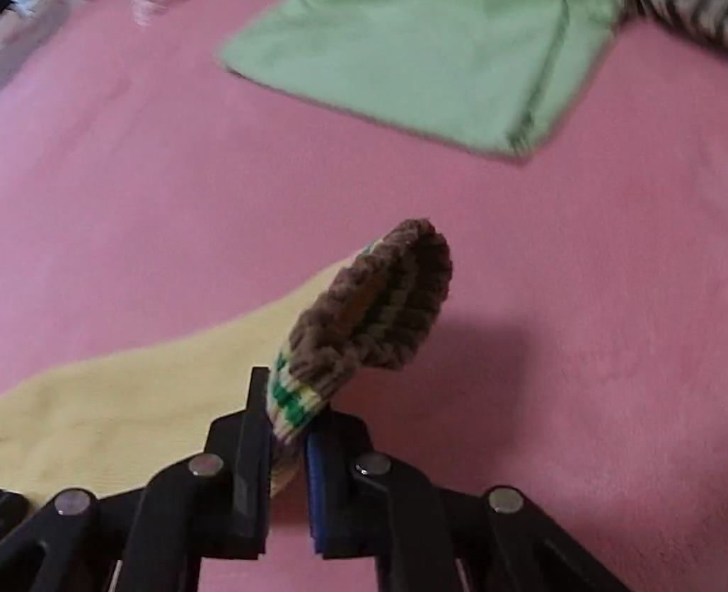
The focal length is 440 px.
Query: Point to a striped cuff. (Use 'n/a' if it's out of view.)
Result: (x=375, y=302)
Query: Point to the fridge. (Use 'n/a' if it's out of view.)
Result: n/a
